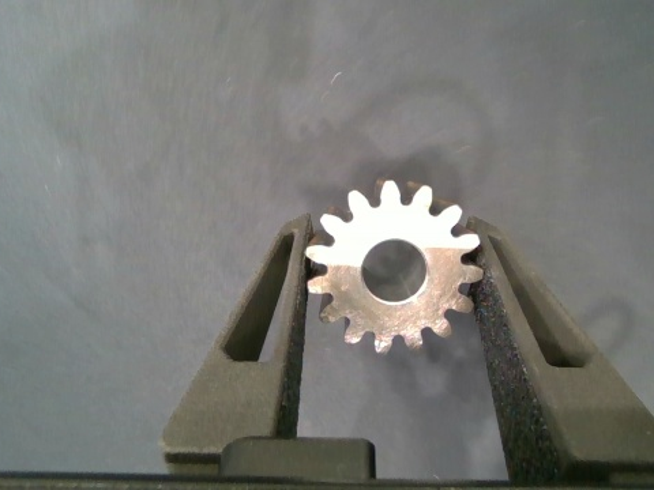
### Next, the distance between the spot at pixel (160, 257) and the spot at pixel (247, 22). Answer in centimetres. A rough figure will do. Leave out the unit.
10

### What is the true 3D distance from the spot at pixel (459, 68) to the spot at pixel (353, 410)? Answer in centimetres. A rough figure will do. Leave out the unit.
15

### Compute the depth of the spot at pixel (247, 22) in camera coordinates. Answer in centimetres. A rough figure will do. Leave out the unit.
17

